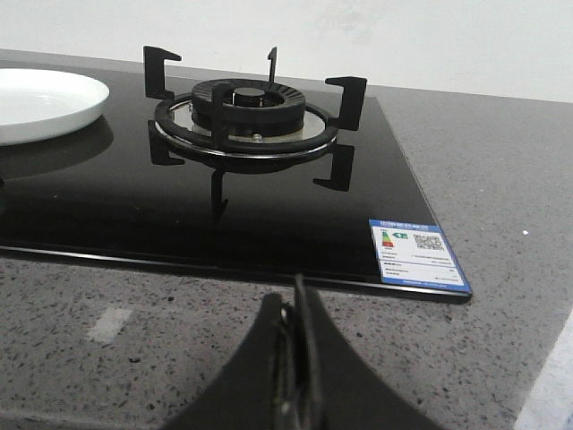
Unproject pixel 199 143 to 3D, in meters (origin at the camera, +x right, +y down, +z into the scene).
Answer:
(-0.071, -0.051, 0.368)

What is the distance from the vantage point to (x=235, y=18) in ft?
2.174

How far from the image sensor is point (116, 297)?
0.215 meters

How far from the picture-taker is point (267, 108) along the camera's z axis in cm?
39.0

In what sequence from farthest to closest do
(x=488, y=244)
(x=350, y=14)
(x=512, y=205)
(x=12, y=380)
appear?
(x=350, y=14)
(x=512, y=205)
(x=488, y=244)
(x=12, y=380)

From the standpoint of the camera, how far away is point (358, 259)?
251 millimetres

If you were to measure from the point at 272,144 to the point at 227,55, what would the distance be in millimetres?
375

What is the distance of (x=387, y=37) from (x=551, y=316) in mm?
533

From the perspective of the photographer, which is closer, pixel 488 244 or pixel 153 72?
pixel 488 244

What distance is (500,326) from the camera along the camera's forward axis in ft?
0.724

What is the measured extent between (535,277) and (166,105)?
1.137ft

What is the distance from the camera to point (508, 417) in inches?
6.91

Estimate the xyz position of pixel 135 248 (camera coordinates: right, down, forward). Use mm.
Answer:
(-82, 24, 245)

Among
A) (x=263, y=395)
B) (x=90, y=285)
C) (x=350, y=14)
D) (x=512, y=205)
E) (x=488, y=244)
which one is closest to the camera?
(x=263, y=395)

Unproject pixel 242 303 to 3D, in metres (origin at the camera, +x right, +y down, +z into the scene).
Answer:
(-0.021, 0.049, 0.219)

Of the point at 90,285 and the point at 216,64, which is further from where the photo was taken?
the point at 216,64

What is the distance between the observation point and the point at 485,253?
280 millimetres

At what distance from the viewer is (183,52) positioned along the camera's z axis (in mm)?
690

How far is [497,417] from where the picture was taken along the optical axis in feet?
0.574

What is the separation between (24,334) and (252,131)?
0.810ft

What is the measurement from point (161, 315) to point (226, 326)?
3.1 cm

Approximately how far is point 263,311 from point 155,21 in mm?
671

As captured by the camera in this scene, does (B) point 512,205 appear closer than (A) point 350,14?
Yes
